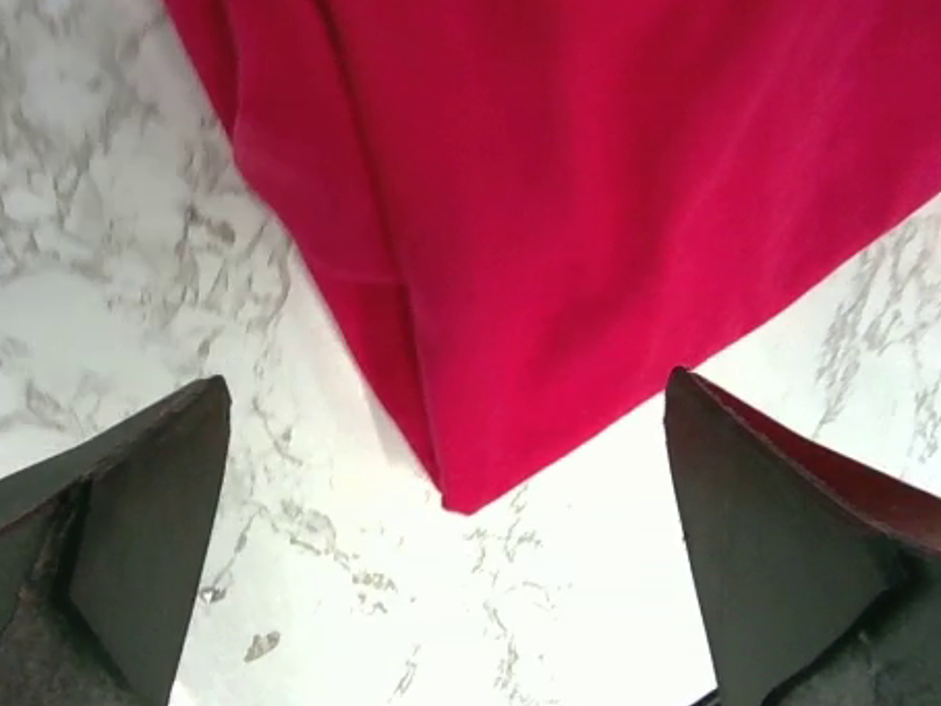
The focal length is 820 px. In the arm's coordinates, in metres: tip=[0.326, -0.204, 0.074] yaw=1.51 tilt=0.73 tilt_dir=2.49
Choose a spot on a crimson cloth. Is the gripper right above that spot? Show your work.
Crimson cloth: at (573, 73)
Spot straight below the gripper: (348, 317)
Offset right in the picture ~ 0.049 m
Offset up in the picture ~ 0.055 m
Picture right, in the arm's axes = (cos(yaw), sin(yaw)) = (cos(1.51), sin(1.51)) = (0.061, 0.998)
Picture up, in the arm's axes = (-sin(yaw), cos(yaw)) = (-0.998, 0.061)
Move = offset right * picture right + offset up * picture up = 0.049 * (0.061, 0.998) + 0.055 * (-0.998, 0.061) = (-0.052, 0.052) m
Goal = tip + move = (0.326, -0.204) + (-0.052, 0.052) = (0.274, -0.152) m
Length of the move = sqrt((-0.052)**2 + 0.052**2) = 0.074 m
Lined up (within 0.02 m)? 0.074 >= 0.02, so no
